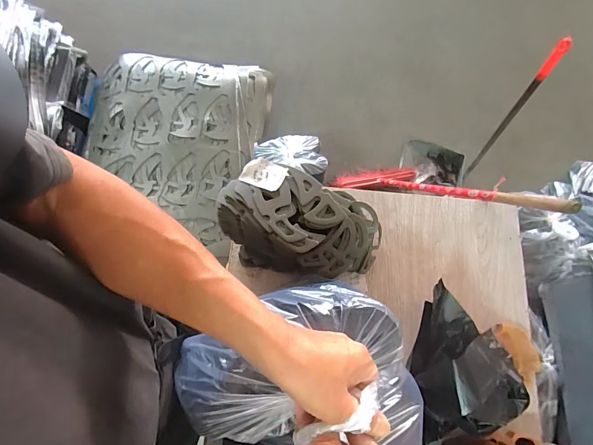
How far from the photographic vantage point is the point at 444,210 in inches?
28.77

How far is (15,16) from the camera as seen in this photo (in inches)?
46.58

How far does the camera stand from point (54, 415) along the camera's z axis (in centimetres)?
24.2

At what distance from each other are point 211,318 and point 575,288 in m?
1.30

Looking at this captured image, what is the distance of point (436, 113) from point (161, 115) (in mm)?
1154

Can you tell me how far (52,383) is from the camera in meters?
0.24

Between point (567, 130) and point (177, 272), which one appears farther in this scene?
point (567, 130)

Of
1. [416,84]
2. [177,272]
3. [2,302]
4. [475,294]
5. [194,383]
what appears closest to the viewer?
[2,302]

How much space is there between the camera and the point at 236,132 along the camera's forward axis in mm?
1326

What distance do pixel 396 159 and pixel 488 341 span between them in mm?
1114

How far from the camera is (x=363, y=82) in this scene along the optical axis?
1.69 m

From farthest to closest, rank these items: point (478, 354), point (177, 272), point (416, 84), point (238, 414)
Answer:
point (416, 84)
point (478, 354)
point (238, 414)
point (177, 272)

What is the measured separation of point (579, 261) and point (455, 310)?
0.91 metres

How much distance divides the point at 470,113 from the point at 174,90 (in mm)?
1245

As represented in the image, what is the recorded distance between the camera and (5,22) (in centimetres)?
115.9

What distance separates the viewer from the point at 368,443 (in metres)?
0.32

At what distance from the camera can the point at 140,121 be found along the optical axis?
1.31 meters

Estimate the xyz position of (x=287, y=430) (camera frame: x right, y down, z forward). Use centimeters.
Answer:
(-1.0, 22.8, 38.8)

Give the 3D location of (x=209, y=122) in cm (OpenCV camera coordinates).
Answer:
(-32.9, -37.5, 133.3)

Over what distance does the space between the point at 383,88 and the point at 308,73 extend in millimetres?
364

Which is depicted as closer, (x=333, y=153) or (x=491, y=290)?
(x=491, y=290)

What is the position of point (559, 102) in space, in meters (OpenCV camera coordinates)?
(1.185, -0.541, 1.596)

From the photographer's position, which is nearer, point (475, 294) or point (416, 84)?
point (475, 294)
